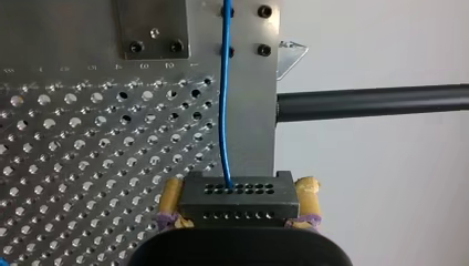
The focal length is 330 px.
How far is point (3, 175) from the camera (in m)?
0.283
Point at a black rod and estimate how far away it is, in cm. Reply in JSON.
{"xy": [334, 104], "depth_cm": 34.3}
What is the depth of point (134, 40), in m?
0.257
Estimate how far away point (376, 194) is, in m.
0.392
